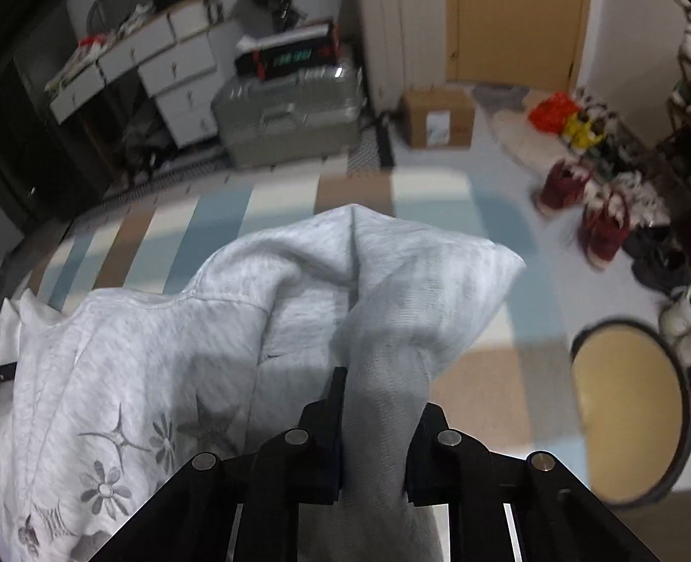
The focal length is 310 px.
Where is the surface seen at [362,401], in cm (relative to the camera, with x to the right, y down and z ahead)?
(0.5, 3.8, 9.3)

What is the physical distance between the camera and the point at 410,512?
0.237 ft

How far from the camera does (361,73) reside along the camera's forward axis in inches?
35.58

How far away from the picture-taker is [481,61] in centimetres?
116.6

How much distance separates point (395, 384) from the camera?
9.2 cm

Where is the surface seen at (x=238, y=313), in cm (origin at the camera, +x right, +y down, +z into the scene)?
(-4.8, 1.4, 13.1)

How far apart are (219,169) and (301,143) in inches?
15.24

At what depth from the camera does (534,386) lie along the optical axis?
0.449ft

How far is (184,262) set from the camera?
0.765 feet

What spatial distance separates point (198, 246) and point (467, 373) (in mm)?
225

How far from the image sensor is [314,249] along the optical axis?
0.141 m

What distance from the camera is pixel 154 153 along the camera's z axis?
1181mm

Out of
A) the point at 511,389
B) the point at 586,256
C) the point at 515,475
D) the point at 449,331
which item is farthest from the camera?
the point at 586,256

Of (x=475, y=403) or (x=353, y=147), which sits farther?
(x=353, y=147)

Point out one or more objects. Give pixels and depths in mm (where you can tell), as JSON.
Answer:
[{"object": "grey hard case", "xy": [284, 116], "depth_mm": 835}, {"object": "round tan stool", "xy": [623, 406]}, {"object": "cardboard box", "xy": [437, 119], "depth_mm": 857}]

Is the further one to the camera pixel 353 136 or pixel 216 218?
pixel 353 136

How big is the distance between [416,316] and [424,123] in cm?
95.8

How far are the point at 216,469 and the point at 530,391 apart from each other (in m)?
0.152
